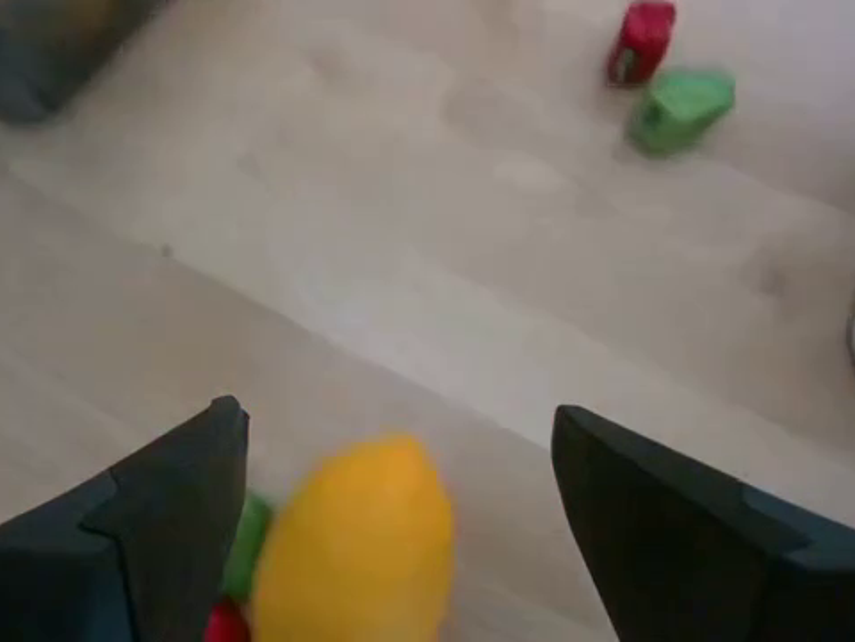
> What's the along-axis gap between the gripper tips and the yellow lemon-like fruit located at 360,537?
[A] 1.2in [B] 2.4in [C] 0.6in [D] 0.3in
[A] 1.2in
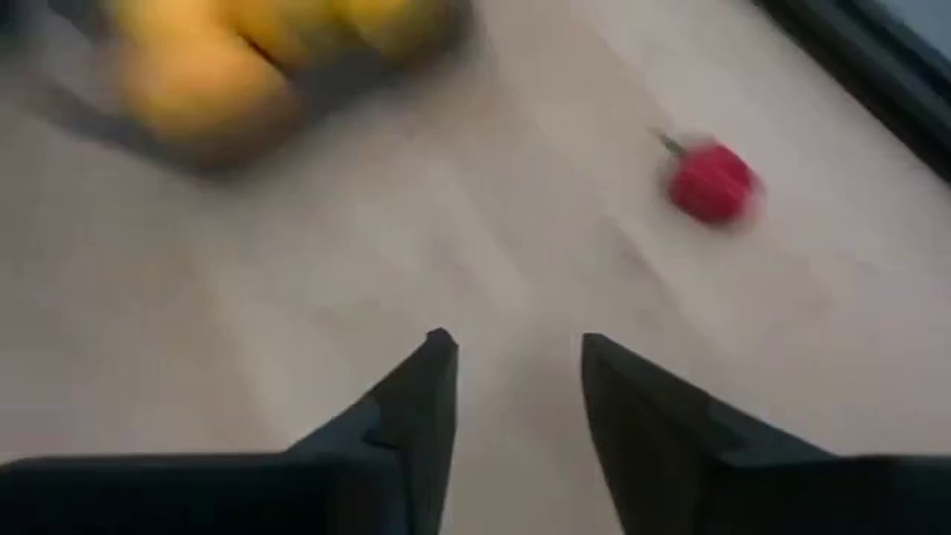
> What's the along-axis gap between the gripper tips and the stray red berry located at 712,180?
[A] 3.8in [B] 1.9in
[A] 3.8in
